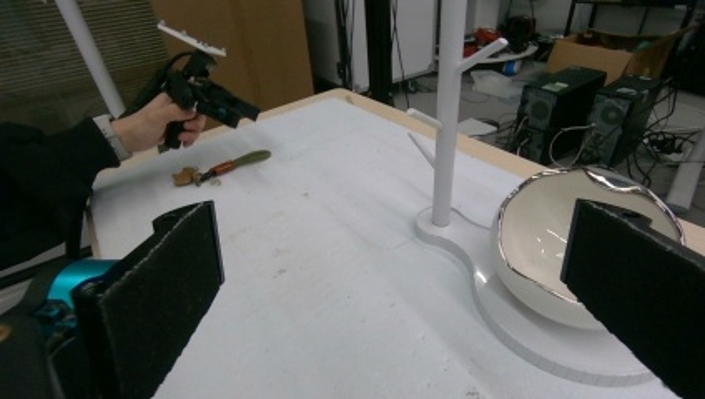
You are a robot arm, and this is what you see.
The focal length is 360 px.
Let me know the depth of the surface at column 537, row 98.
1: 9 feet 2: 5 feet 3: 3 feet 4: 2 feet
2

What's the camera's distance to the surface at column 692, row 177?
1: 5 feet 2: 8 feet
1

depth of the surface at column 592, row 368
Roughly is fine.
1 foot

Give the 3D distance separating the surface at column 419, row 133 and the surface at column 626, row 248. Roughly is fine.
2 feet

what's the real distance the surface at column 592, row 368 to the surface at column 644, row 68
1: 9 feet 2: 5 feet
1

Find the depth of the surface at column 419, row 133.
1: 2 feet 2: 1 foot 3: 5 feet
1

